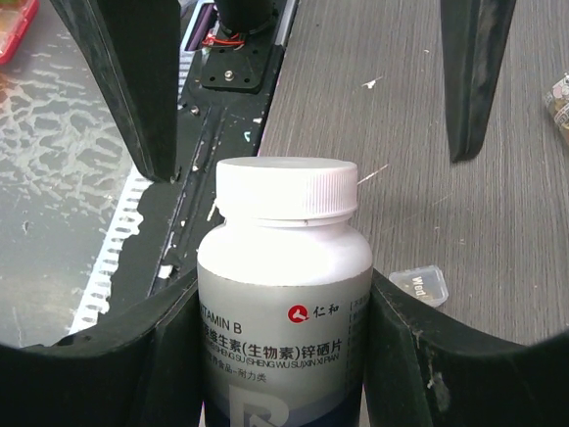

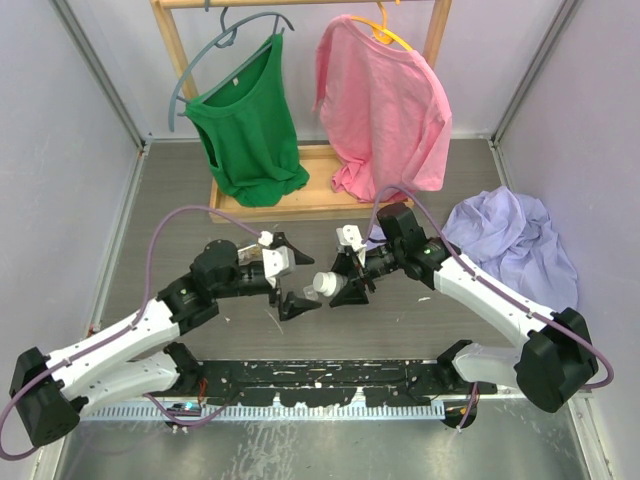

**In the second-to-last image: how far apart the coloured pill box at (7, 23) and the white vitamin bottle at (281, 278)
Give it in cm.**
60.8 centimeters

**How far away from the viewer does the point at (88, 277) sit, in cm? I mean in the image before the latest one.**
36.1 centimeters

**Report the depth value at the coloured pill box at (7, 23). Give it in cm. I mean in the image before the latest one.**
50.6 centimeters

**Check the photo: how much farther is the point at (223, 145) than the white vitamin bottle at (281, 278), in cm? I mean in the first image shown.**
30.6 centimeters

